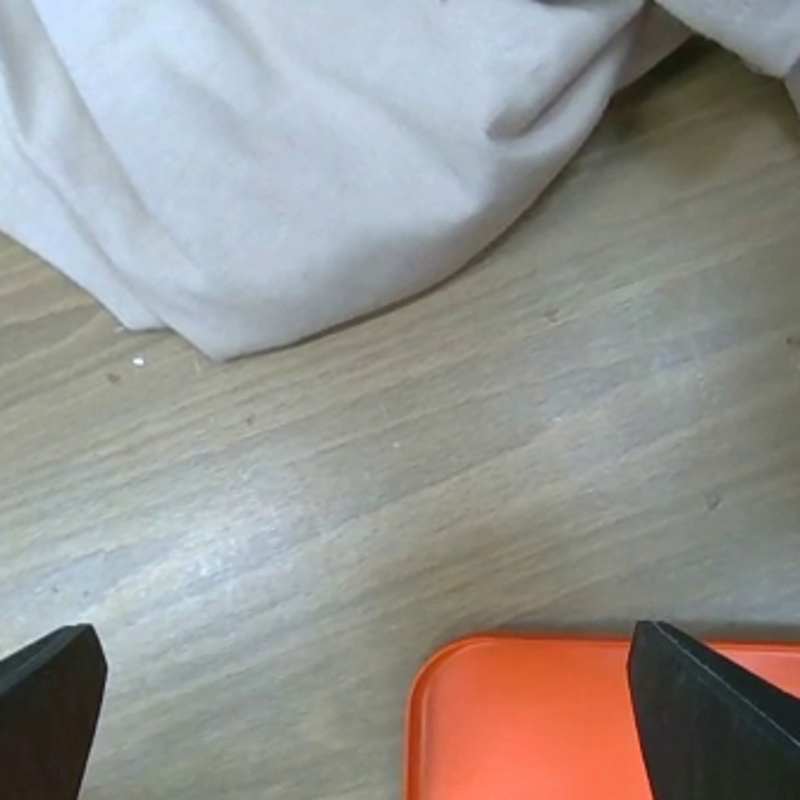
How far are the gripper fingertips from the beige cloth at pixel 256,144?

15 cm

